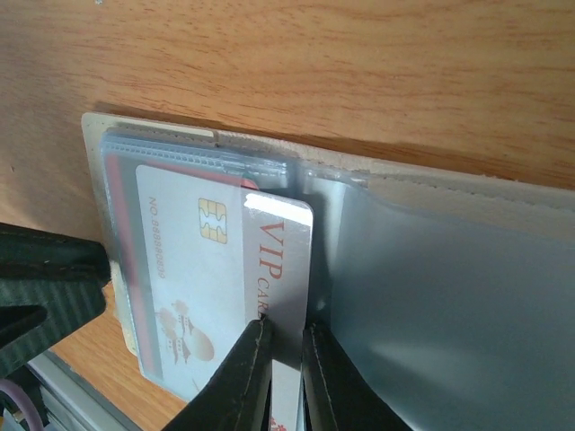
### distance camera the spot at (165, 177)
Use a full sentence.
Along the camera's viewing axis, the spot at (165, 177) is 94 millimeters out.

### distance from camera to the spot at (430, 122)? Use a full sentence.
Looking through the camera, the spot at (430, 122) is about 65 millimeters away.

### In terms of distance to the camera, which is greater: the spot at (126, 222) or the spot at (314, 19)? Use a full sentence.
When the spot at (126, 222) and the spot at (314, 19) are compared by camera distance, the farther is the spot at (126, 222).

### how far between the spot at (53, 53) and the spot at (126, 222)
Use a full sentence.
The segment joining the spot at (53, 53) and the spot at (126, 222) has a length of 69 millimeters.

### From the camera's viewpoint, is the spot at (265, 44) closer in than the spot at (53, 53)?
Yep

